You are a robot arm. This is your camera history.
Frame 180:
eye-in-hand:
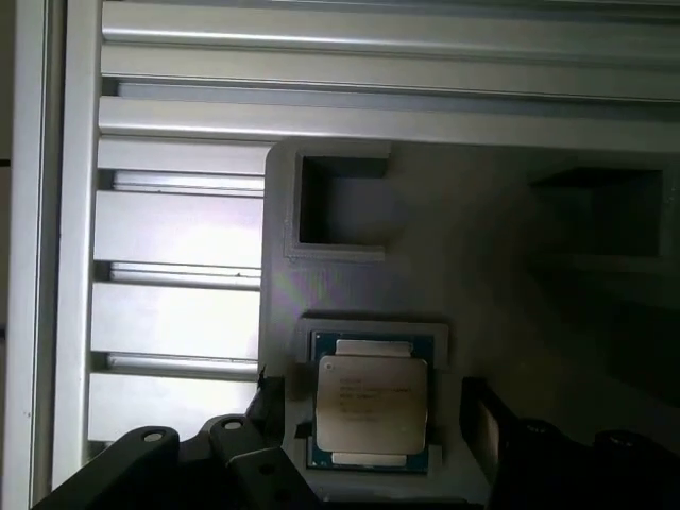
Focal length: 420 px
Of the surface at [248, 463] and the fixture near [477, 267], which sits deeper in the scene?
I think the fixture near [477, 267].

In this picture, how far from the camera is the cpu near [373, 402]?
Maybe 0.16 m.

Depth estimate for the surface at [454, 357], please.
About 0.17 m from the camera.

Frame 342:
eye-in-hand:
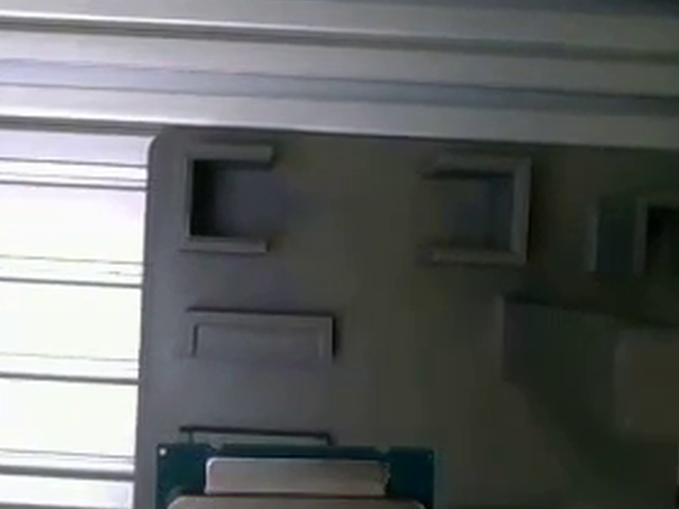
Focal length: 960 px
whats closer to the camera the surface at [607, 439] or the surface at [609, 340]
Closer: the surface at [609, 340]

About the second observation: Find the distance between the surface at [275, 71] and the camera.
It's roughly 0.39 m from the lens.

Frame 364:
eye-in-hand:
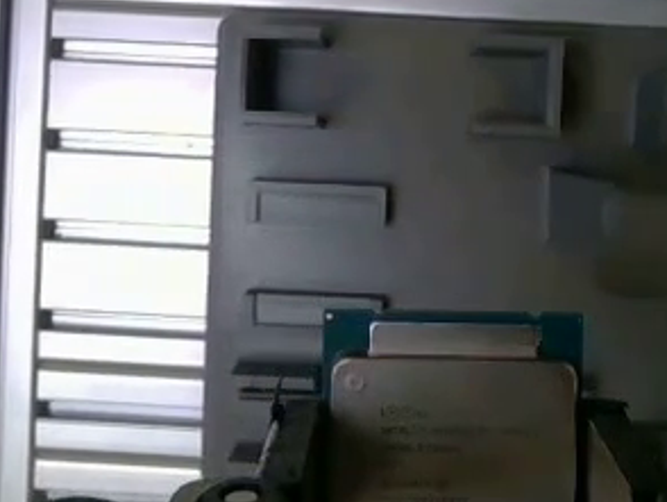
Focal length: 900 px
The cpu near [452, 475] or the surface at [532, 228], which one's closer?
The cpu near [452, 475] is closer to the camera.

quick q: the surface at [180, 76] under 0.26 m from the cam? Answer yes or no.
No

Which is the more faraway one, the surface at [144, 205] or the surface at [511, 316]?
The surface at [144, 205], it's more distant.

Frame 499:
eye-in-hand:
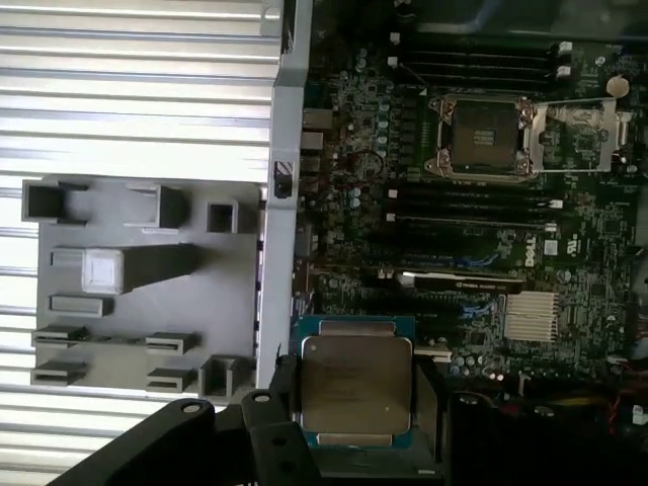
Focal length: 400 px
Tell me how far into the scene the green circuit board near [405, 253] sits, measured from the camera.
I'd estimate 0.36 m.

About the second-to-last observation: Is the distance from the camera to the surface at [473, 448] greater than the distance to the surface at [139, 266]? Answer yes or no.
No

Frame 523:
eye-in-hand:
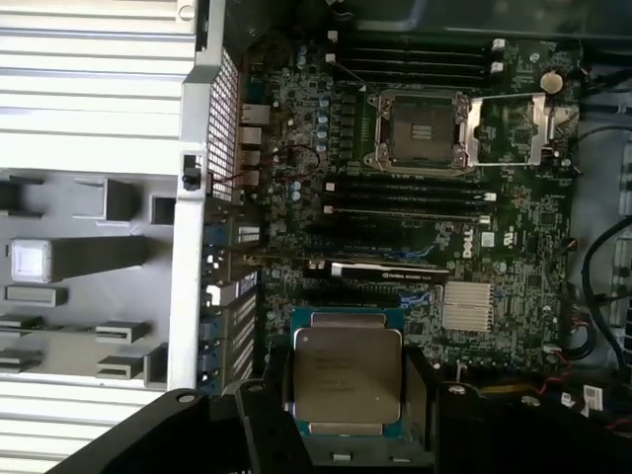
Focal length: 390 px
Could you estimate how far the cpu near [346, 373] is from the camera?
Roughly 0.16 m.

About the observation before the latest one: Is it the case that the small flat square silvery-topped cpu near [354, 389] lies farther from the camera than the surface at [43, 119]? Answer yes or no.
No

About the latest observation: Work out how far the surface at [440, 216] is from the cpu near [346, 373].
Somewhere around 0.24 m.

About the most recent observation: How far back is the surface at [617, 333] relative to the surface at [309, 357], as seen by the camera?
It's 0.22 m farther away.

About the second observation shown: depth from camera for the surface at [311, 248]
Estimated at 0.38 m.

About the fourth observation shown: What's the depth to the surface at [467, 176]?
The depth is 0.36 m.

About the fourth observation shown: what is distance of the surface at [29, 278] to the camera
About 0.40 m from the camera.

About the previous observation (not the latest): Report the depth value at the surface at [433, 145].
I'd estimate 0.36 m.

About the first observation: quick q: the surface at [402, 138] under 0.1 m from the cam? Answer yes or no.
No

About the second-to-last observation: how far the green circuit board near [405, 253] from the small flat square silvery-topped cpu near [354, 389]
About 0.22 m.

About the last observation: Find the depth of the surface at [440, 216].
That's 0.36 m.

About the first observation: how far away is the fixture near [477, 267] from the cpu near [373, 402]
Best guess: 0.07 m.

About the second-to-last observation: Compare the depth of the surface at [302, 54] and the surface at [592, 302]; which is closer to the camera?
The surface at [302, 54] is closer.

